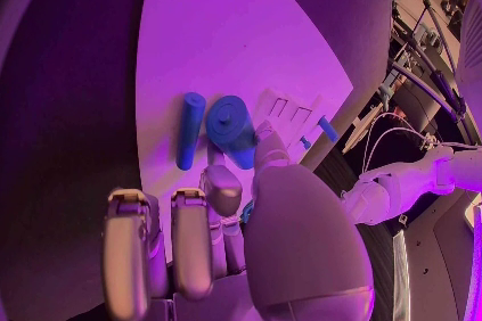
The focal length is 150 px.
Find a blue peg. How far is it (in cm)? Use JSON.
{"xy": [190, 129], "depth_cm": 9.5}
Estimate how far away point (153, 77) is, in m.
0.068
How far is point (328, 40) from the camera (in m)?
0.133
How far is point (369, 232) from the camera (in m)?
1.643
